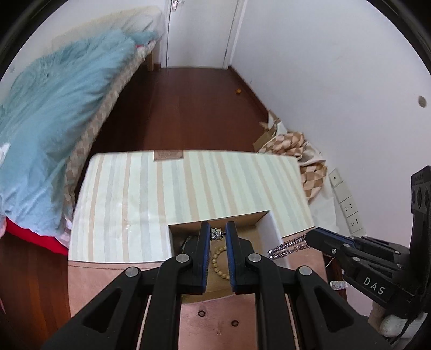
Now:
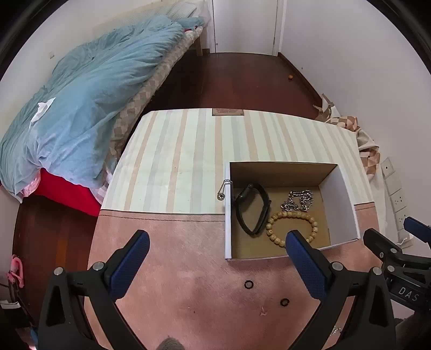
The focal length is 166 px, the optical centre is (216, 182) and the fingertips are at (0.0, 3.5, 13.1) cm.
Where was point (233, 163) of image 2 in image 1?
[170, 225]
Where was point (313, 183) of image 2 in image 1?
[249, 223]
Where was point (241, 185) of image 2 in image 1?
[182, 236]
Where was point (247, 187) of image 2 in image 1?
[187, 239]
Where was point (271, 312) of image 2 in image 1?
[225, 332]
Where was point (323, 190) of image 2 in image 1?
[259, 228]
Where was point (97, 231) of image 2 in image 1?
[71, 279]
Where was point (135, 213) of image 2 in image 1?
[98, 263]
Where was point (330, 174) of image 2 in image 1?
[263, 217]
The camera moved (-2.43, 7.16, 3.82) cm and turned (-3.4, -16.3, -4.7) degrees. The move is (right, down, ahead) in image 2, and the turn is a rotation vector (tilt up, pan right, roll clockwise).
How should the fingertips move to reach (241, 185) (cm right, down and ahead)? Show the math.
Same point in image 1: (182, 236)
Lens distortion: too large to triangulate
Estimated depth ≈ 25.0 cm
Right of the camera = (x − centre x) × depth ÷ focal length = (241 − 216) × 25.0 ÷ 166 = 3.8 cm
Down from the camera = (y − centre y) × depth ÷ focal length = (185 − 182) × 25.0 ÷ 166 = 0.5 cm
Offset = (right, down, depth) − fingertips = (3.8, 0.5, 25.0) − (0.0, 3.5, 13.1) = (3.8, -3.0, 11.9) cm
Is that point where the fingertips would close? no
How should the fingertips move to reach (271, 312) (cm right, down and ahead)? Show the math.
Same point in image 1: (225, 332)
Lens distortion: too large to triangulate
Estimated depth ≈ 17.2 cm
Right of the camera ≈ 7.8 cm
Down from the camera ≈ 18.6 cm
Offset = (right, down, depth) − fingertips = (7.8, 18.6, 17.2) − (0.0, 3.5, 13.1) = (7.8, 15.1, 4.1) cm
Is that point where the fingertips would close? no
